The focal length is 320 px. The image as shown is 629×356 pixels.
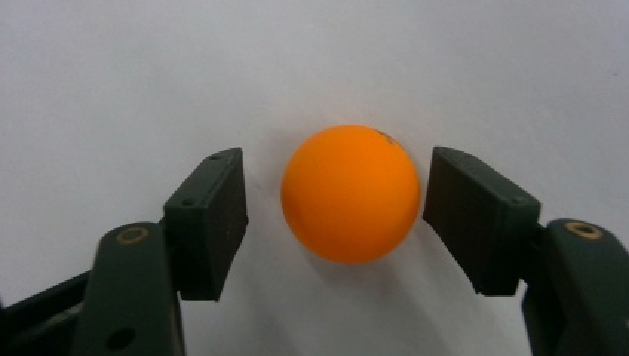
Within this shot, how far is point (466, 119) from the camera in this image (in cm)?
11.4

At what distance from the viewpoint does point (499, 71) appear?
4.44 inches

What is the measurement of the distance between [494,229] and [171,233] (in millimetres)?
69

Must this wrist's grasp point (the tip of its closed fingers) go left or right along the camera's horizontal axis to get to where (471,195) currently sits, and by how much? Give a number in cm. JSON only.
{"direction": "right", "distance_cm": 2.8}

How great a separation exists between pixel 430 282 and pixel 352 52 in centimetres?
8.7

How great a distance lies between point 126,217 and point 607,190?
17.2 centimetres

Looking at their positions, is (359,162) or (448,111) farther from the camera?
(448,111)

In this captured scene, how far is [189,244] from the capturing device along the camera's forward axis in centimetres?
6.9

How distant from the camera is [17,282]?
11.9 cm

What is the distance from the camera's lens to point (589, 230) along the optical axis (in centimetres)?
6.5

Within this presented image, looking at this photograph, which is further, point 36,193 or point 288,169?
point 36,193

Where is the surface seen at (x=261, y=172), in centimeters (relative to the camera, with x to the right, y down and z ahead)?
(-1.9, -0.2, 11.6)

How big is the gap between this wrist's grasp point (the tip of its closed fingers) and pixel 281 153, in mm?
26

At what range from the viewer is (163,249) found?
0.06 m

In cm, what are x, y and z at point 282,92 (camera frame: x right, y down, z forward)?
(-1.1, -3.0, 11.5)

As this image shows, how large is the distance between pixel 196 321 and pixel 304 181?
0.07 m

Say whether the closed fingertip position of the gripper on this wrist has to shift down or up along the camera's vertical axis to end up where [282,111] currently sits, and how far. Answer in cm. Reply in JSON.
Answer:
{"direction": "up", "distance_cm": 3.0}

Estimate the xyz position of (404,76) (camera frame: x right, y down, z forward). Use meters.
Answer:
(0.032, -0.036, 0.114)

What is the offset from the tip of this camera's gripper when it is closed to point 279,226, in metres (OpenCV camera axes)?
(-0.021, 0.011, 0.004)

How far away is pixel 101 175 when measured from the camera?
11.7 centimetres

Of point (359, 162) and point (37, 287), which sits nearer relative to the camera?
point (359, 162)

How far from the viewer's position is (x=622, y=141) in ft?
0.37

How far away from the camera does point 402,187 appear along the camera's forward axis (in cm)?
8.5

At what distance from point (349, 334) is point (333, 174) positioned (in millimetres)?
66

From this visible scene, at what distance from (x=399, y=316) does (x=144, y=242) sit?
0.298 feet
